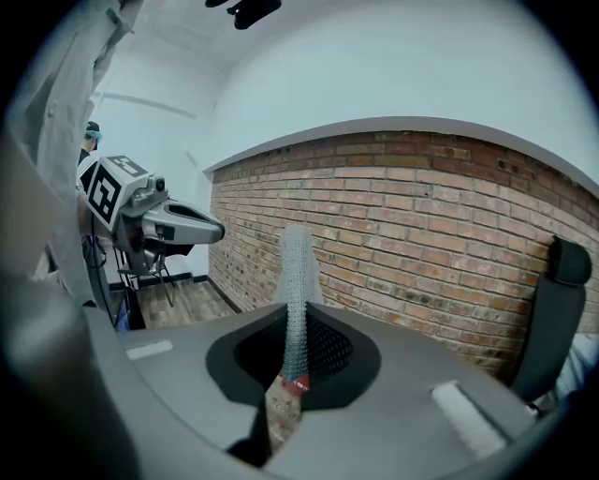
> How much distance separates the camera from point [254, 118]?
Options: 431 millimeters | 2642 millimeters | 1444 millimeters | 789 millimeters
789 millimeters
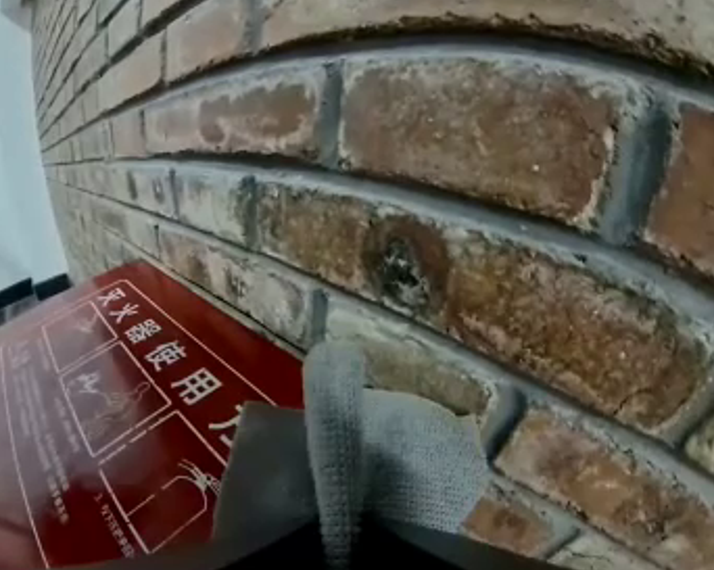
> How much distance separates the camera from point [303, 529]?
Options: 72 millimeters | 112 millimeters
72 millimeters
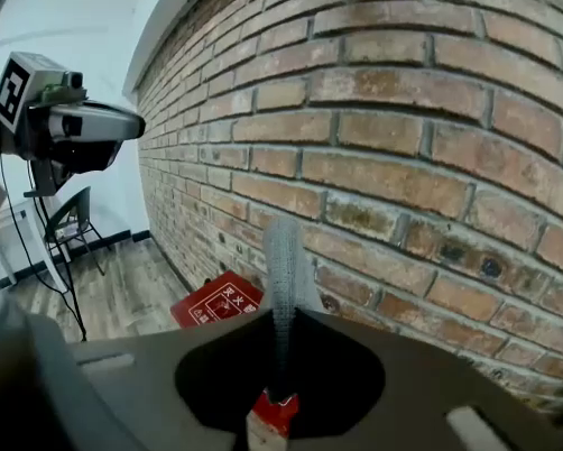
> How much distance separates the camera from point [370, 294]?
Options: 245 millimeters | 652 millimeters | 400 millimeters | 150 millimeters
245 millimeters
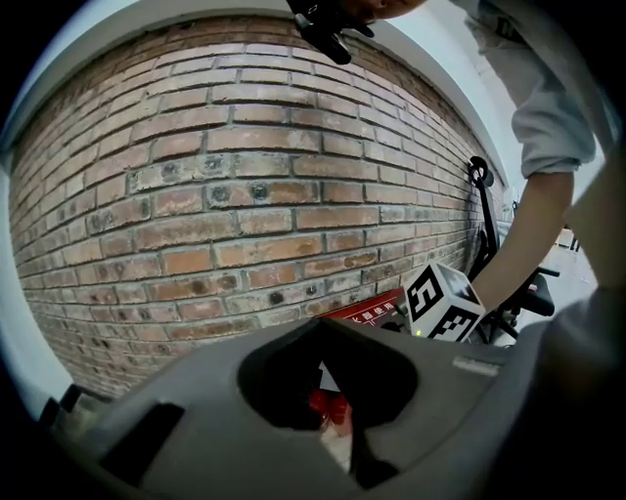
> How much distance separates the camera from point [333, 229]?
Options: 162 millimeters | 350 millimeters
350 millimeters
